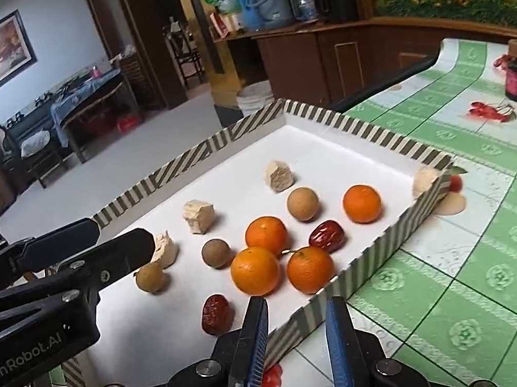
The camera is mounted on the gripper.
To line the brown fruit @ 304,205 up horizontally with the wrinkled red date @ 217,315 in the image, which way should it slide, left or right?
left

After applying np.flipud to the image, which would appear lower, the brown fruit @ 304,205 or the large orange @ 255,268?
the brown fruit

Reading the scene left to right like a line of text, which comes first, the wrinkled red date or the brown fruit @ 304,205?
the wrinkled red date

